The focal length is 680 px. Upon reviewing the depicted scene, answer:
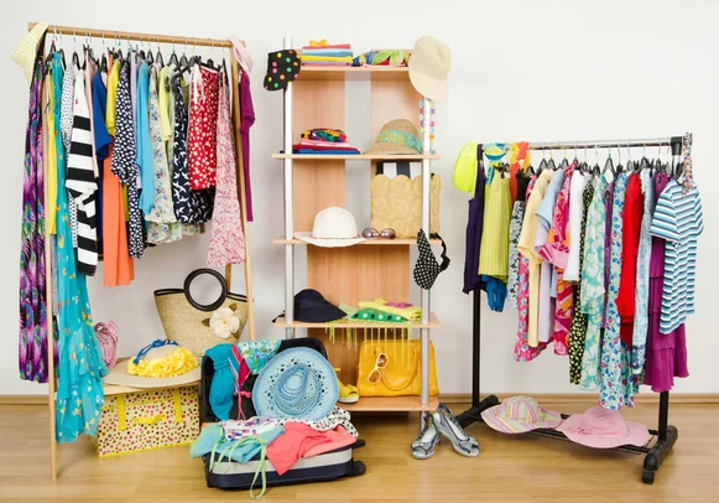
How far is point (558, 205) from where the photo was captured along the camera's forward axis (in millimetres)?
2827

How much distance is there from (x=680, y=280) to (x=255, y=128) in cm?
224

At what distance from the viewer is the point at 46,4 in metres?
3.58

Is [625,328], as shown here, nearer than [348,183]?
Yes

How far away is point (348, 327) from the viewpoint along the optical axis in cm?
326

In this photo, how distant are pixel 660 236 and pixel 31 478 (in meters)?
2.68

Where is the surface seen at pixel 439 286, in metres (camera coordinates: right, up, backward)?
(0.45, -0.20, -3.79)

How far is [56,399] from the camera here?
2924 millimetres

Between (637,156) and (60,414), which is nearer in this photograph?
(60,414)

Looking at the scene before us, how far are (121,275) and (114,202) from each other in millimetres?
323

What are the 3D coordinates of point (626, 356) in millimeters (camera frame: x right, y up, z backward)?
(1094, -428, -2786)

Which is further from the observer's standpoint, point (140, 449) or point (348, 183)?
point (348, 183)

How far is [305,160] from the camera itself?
3474mm

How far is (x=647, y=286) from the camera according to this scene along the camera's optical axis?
2.65 m

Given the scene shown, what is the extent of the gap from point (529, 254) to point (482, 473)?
943mm

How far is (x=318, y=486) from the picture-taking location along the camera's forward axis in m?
2.72

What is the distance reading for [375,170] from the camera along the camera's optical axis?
3418mm

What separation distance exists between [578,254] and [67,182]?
2.11 metres

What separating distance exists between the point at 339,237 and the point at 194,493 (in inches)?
49.7

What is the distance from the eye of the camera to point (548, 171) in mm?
2979

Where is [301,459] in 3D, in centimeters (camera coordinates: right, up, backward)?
(-23, -83, -271)
